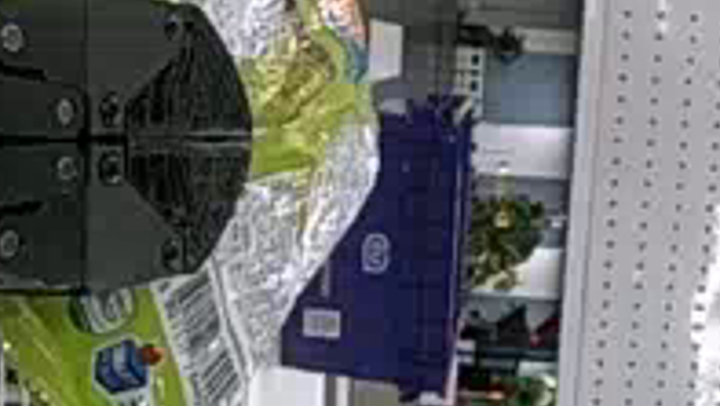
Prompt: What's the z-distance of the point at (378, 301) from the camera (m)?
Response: 1.528

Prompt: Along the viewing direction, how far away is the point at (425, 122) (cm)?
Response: 143.1

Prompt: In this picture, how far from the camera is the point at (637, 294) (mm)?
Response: 604

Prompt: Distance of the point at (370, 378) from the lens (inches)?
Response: 61.5

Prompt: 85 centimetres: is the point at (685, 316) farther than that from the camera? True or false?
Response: false

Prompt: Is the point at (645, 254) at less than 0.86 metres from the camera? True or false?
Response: true

